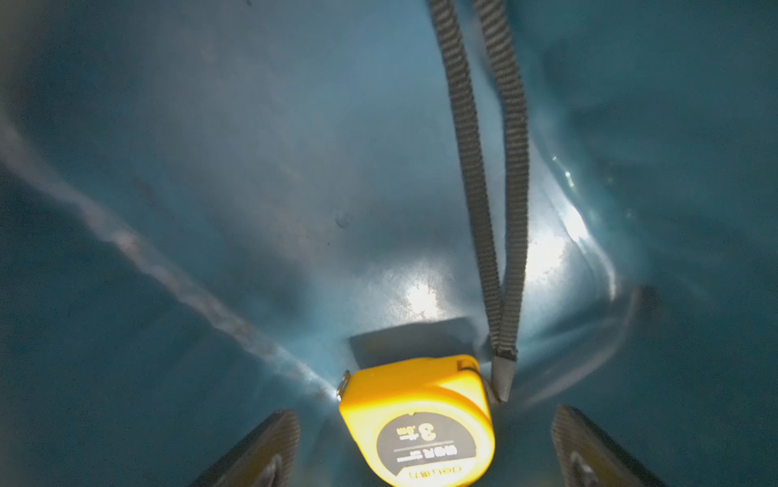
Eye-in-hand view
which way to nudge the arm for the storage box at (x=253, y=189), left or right left
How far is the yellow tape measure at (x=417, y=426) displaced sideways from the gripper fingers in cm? right 0.4 cm
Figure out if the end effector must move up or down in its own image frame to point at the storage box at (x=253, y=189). up
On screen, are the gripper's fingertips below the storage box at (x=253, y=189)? yes
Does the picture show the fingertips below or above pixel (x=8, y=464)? above
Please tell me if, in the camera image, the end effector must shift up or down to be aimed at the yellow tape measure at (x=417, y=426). down
